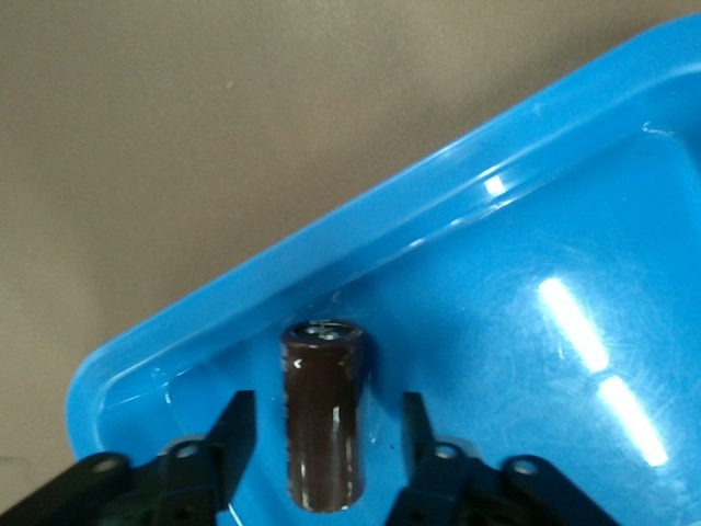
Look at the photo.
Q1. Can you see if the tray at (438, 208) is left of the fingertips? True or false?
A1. False.

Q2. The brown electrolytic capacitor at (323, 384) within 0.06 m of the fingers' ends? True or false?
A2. True.

